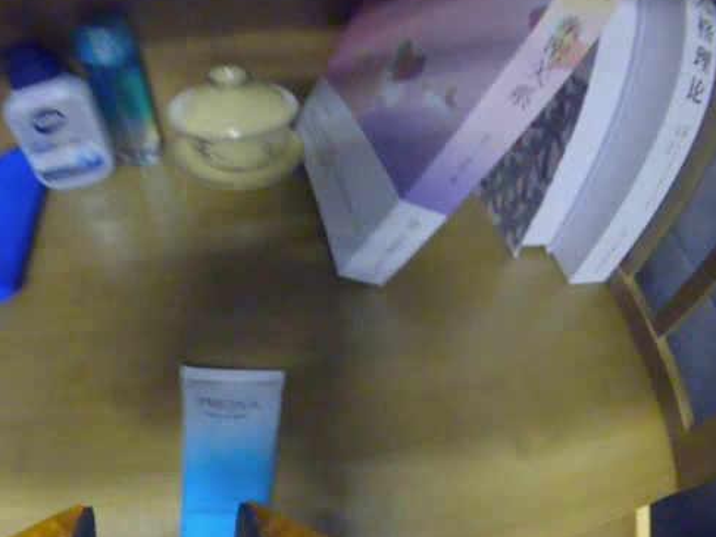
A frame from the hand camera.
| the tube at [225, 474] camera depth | 18.5 cm |
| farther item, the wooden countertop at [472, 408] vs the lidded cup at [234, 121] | The lidded cup |
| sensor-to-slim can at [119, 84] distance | 25.7 cm |
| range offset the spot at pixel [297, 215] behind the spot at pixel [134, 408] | 10.2 cm |
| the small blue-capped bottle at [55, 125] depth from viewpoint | 24.4 cm |
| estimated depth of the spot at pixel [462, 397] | 22.9 cm |
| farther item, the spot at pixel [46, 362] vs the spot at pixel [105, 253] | The spot at pixel [105, 253] |
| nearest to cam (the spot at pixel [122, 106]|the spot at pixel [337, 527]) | The spot at pixel [337, 527] |
